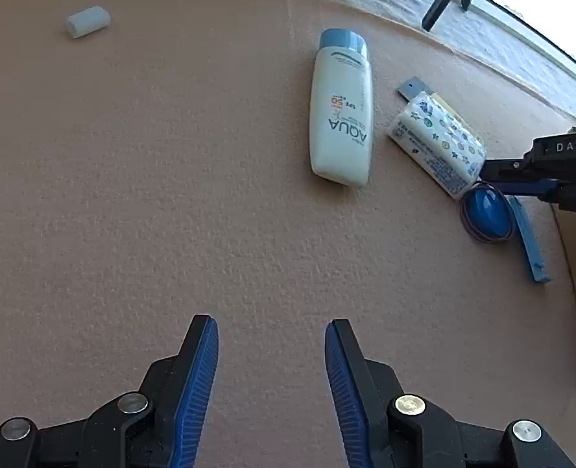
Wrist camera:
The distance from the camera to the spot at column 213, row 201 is 8.3 in.
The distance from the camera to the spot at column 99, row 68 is 8.7 in.
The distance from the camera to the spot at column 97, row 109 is 8.2 in.
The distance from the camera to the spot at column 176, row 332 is 6.9 in.
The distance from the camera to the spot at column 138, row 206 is 7.6 in.
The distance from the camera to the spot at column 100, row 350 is 6.2 in.
